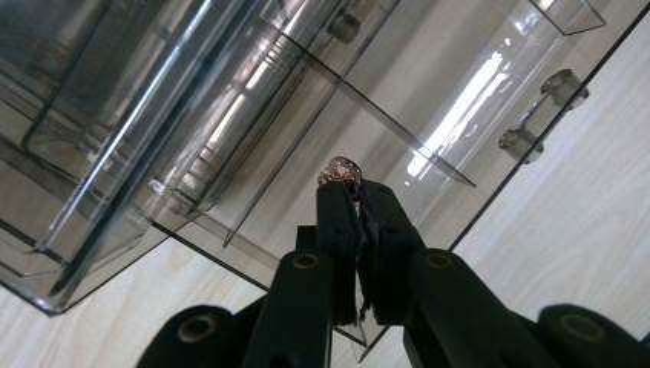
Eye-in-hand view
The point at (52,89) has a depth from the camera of 16.1cm.
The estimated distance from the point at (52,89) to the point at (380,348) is 21.8cm.
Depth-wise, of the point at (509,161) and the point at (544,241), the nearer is the point at (509,161).
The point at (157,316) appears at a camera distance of 18.3cm.
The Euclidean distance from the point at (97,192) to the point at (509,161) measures 12.4cm.
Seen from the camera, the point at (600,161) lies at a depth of 17.4cm.
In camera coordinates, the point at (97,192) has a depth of 6.3cm.
